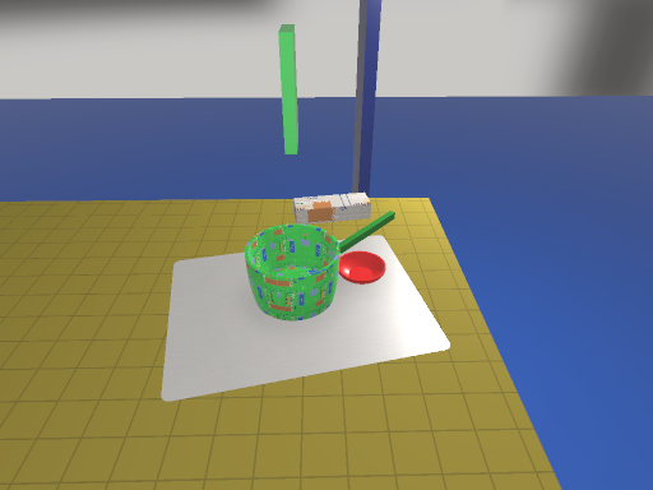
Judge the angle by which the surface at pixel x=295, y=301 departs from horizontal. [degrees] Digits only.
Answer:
85
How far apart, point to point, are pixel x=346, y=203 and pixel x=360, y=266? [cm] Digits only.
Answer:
18.1
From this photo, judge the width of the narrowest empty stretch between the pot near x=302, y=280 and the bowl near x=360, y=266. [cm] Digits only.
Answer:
0.9
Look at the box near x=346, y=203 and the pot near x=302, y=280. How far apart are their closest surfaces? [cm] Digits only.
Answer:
14.4
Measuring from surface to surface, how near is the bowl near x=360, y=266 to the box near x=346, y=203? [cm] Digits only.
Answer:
14.6
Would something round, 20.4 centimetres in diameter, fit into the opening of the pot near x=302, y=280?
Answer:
nope
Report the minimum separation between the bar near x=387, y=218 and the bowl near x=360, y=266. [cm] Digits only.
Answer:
3.1
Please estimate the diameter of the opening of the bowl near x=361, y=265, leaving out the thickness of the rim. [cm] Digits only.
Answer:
8.1
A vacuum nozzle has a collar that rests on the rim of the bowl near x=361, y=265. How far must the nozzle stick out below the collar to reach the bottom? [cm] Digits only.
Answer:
2.0
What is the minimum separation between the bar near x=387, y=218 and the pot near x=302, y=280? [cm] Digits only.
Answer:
6.9
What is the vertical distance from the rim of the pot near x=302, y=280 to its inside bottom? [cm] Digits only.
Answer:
8.5
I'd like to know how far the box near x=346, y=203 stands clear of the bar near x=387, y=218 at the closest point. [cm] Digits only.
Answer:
2.7
